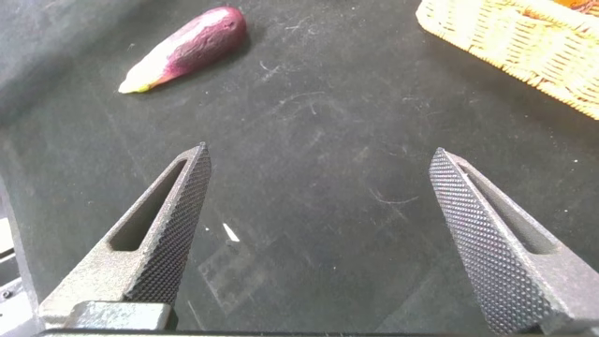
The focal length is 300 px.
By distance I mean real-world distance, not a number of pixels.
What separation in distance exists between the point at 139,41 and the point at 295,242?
1.130 feet

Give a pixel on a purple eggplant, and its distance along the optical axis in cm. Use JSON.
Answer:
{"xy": [187, 47], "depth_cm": 32.2}

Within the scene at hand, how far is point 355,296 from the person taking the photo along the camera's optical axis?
223mm

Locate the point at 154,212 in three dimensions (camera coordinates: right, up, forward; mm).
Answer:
(-46, -13, 97)

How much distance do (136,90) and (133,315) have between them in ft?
1.14

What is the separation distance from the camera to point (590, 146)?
220mm

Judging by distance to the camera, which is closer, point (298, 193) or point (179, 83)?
point (298, 193)

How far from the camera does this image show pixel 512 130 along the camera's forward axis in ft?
0.78

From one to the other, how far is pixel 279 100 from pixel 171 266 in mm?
236

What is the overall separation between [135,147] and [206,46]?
0.444 ft

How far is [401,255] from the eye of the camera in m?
0.23

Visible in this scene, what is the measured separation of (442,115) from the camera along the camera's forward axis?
0.842ft

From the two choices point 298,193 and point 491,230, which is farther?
point 298,193

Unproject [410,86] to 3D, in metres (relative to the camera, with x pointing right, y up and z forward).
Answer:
(0.102, 0.077, 0.274)

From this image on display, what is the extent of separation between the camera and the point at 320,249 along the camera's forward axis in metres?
0.24

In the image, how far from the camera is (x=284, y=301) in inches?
9.19

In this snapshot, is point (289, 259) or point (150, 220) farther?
point (289, 259)

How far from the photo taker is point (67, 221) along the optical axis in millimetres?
323
